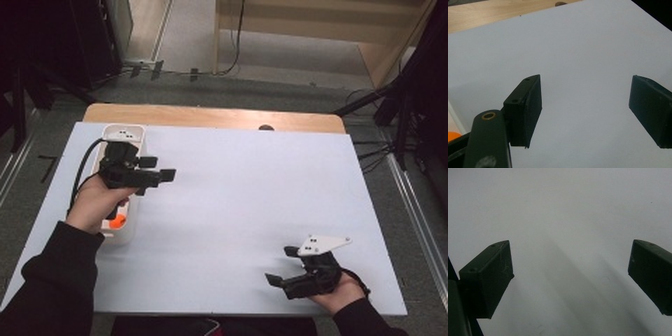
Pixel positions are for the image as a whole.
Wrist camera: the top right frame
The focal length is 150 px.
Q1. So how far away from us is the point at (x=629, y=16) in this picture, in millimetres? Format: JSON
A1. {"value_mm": 441}

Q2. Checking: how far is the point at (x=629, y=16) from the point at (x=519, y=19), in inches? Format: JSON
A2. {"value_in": 12.6}

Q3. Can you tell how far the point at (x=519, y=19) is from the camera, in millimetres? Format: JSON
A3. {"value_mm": 336}

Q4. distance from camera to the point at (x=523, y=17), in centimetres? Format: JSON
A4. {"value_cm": 34.2}

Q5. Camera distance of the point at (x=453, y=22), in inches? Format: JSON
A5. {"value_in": 12.7}

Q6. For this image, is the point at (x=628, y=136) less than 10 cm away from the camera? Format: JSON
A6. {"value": false}

